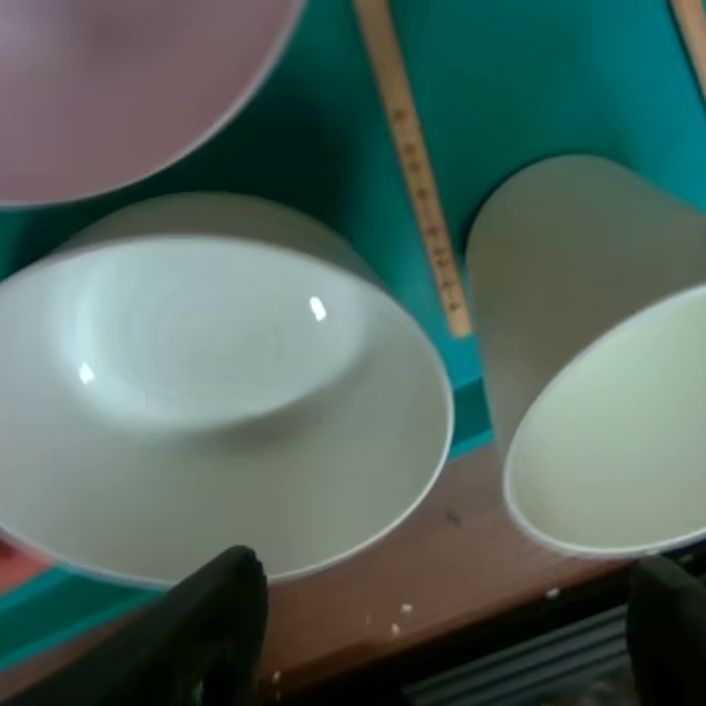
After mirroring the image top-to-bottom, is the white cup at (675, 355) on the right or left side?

Right.

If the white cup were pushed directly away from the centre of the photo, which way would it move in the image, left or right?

Right.

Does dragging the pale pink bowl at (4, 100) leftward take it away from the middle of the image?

Yes.

